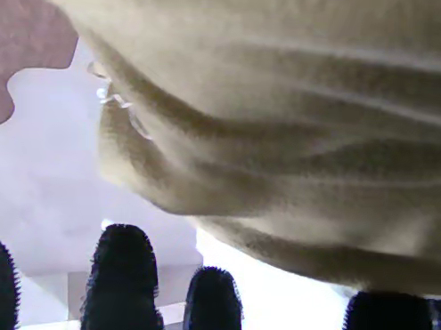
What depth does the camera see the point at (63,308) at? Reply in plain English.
The estimated depth of the point at (63,308) from the camera is 59.6 centimetres.
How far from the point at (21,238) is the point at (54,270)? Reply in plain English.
The point at (21,238) lies at a distance from the point at (54,270) of about 6.4 centimetres.
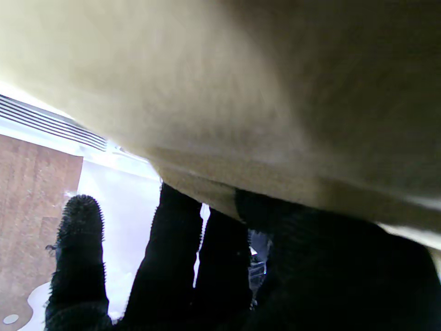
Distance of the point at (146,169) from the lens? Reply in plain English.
The point at (146,169) lies at roughly 65.8 centimetres from the camera.
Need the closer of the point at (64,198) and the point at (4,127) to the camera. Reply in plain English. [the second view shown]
Of the point at (64,198) and the point at (4,127), the lower depth value goes to the point at (4,127).
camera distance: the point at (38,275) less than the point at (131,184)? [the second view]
yep
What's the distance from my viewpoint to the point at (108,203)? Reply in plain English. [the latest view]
The image puts the point at (108,203) at a depth of 54.8 centimetres.
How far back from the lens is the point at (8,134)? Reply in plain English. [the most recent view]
The point at (8,134) is at a depth of 38.6 centimetres.
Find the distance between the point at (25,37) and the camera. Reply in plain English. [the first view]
In camera coordinates, the point at (25,37) has a depth of 45.8 centimetres.
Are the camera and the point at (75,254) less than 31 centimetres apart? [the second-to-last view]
nope
